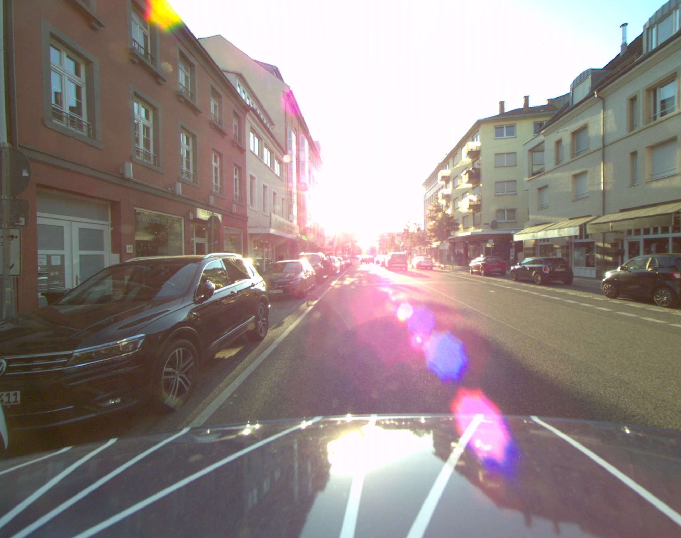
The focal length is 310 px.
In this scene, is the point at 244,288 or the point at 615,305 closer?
the point at 244,288

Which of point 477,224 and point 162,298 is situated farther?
point 477,224

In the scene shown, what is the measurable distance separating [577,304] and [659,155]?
974 centimetres

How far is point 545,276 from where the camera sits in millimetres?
14263

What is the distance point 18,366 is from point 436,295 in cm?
1098

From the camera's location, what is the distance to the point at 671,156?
39.5ft

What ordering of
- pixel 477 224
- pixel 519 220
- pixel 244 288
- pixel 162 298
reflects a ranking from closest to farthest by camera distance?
pixel 162 298, pixel 244 288, pixel 519 220, pixel 477 224

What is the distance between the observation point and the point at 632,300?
983cm

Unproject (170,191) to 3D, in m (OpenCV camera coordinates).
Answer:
(-5.69, -2.63, 11.24)

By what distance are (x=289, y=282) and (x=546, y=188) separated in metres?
20.7

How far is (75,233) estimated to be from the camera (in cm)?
822

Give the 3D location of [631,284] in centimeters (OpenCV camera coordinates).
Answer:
(933, 51, 901)

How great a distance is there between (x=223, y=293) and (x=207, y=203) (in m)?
9.81

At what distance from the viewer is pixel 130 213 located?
953cm

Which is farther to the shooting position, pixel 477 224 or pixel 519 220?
pixel 477 224

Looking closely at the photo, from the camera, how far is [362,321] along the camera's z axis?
7.86 metres

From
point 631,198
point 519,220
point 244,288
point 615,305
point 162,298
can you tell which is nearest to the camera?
point 162,298

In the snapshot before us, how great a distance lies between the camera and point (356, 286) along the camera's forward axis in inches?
638

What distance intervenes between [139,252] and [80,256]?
2394 millimetres

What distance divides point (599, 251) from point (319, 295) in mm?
15841

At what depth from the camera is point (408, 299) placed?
35.9 ft

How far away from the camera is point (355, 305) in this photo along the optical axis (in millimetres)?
10231

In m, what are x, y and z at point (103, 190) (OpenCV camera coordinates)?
(-5.92, -2.00, 8.60)
